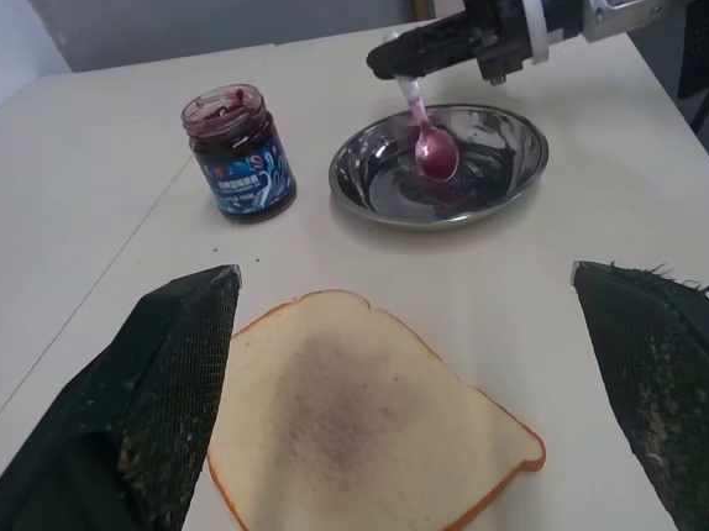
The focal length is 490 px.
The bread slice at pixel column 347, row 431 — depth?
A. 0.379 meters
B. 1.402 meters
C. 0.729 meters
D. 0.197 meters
D
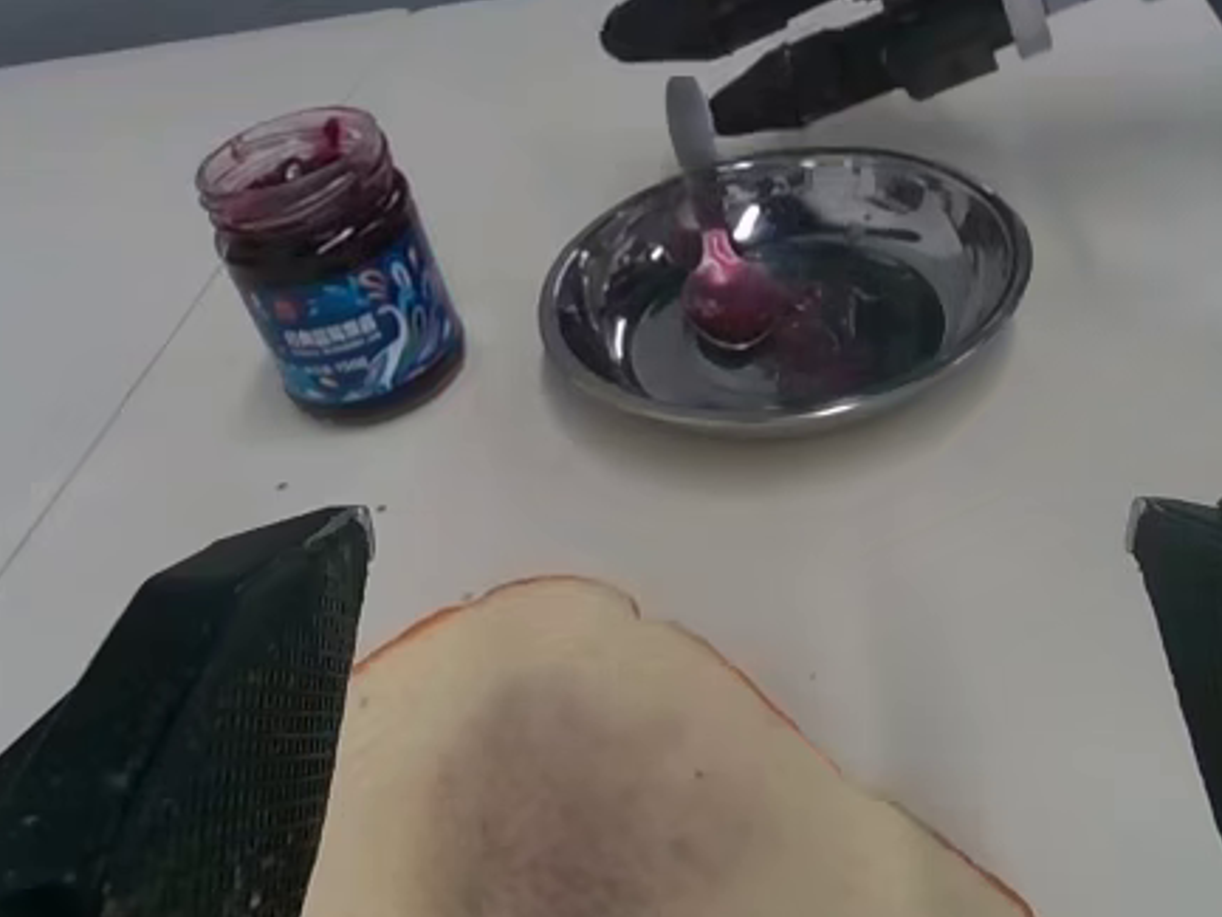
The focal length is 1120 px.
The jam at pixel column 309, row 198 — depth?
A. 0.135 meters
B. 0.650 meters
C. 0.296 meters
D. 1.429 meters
C
